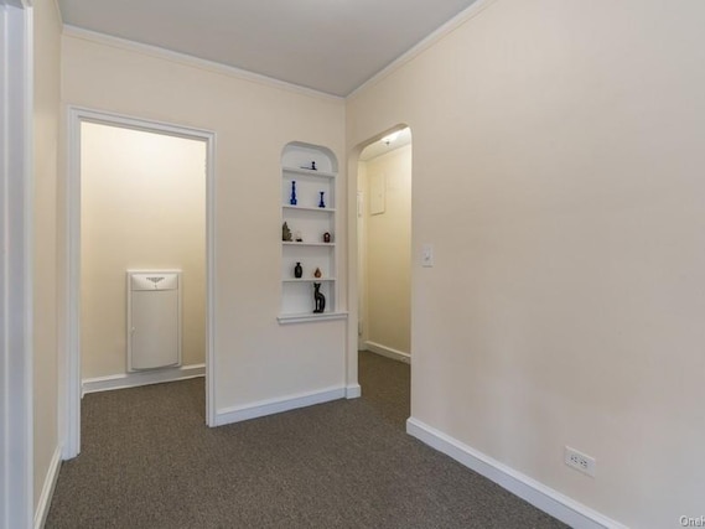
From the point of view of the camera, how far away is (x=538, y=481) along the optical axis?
1862 mm

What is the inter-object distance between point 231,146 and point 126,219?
1.58 meters

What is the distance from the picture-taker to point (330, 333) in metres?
3.31

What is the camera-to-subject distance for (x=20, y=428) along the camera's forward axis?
4.69ft

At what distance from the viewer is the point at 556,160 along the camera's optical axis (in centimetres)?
178

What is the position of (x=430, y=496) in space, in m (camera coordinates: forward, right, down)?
(1.95, 0.40, 1.17)

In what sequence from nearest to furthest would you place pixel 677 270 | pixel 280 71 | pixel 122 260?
pixel 677 270
pixel 280 71
pixel 122 260

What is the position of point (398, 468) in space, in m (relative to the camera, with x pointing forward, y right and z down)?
(2.21, 0.26, 1.17)

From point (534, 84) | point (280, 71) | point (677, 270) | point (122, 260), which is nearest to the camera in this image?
point (677, 270)

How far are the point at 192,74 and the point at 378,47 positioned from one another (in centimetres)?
131

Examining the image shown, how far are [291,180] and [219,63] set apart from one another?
0.98 meters

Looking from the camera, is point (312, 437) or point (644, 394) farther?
point (312, 437)

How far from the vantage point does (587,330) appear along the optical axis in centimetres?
167

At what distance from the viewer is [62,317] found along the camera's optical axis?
229 centimetres

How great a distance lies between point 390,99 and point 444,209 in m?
1.02

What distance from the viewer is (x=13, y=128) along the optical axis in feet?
4.67

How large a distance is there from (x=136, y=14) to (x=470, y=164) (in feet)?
6.94

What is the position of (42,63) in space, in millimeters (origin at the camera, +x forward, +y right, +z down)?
(1806, -1439, -933)

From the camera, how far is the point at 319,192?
341 cm

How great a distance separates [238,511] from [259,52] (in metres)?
2.75

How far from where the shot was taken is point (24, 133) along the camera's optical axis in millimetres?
1442

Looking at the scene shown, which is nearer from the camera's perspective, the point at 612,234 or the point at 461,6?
the point at 612,234

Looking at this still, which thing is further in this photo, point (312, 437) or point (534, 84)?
point (312, 437)
